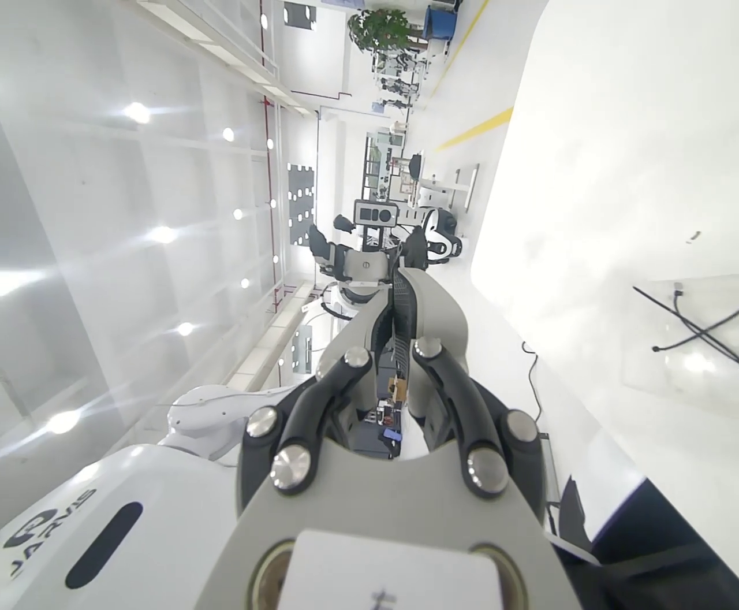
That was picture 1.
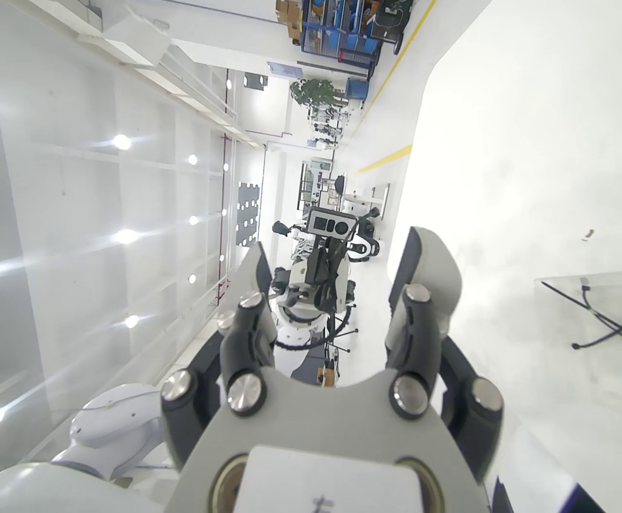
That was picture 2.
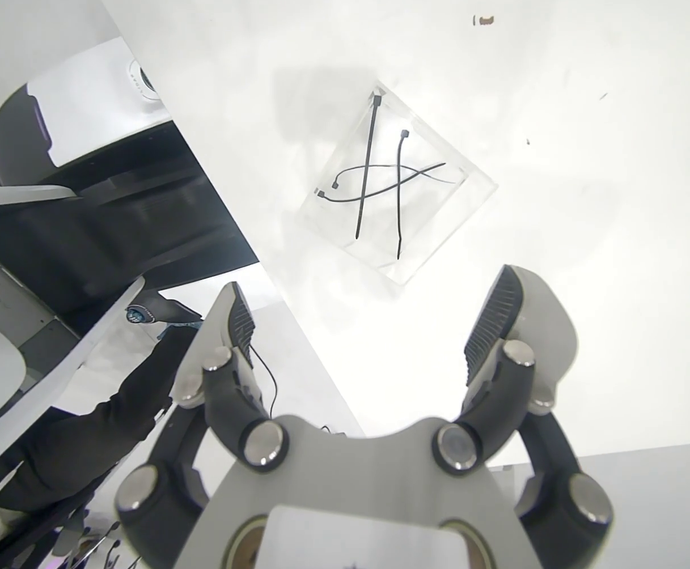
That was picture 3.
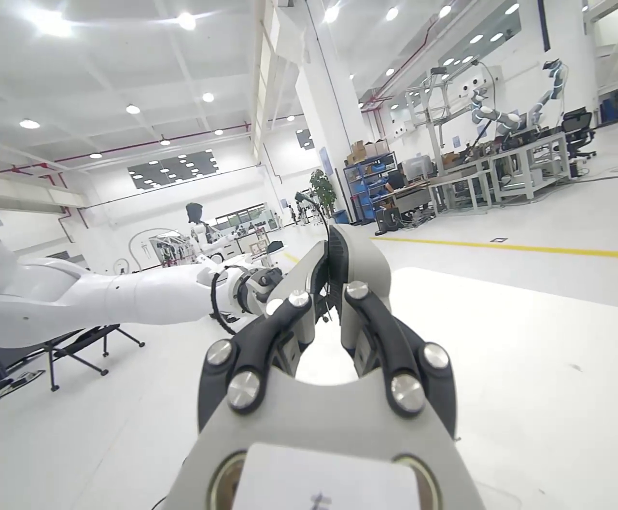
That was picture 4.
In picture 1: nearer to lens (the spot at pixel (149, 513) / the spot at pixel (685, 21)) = The spot at pixel (685, 21)
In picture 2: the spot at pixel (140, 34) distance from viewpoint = 3.50 m
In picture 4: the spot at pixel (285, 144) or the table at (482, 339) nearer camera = The table at (482, 339)
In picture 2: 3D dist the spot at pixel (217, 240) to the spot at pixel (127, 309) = 3.10 m
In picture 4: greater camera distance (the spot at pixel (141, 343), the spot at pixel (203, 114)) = The spot at pixel (203, 114)
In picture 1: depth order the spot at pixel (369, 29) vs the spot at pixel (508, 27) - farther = The spot at pixel (369, 29)
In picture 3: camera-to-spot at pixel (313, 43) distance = 0.15 m
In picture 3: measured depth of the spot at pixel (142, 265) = 0.57 m
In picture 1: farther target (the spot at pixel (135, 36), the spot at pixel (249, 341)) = The spot at pixel (249, 341)
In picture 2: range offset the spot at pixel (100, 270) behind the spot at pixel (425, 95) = 3.47 m
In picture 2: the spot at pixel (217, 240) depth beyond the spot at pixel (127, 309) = 2.71 m
